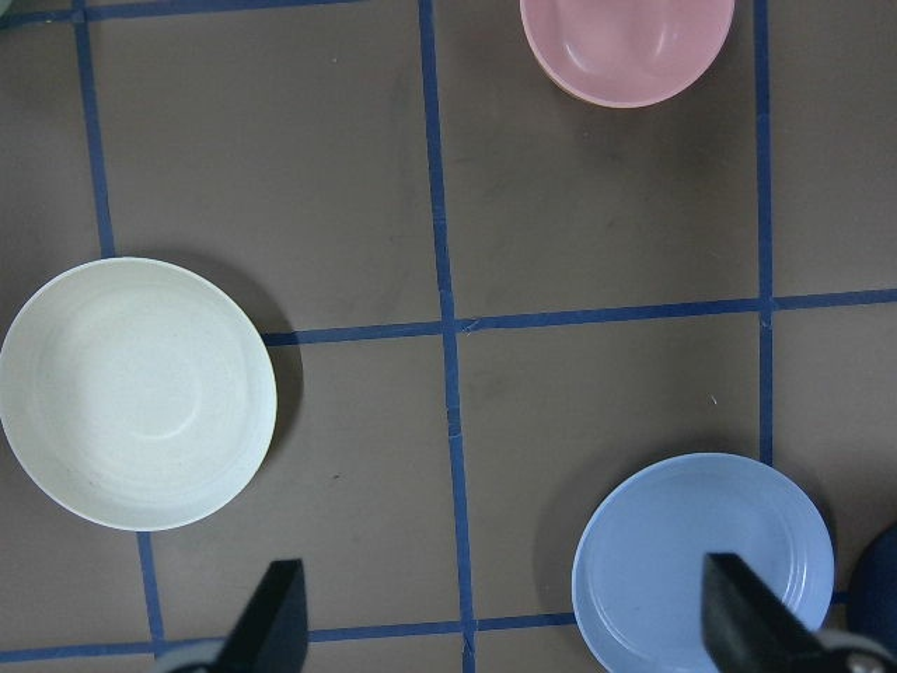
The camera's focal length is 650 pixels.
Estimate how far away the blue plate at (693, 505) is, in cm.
48.9
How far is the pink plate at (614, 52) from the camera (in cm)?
42.1
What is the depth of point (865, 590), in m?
0.499
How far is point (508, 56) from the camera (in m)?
0.464
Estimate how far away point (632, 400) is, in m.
0.497
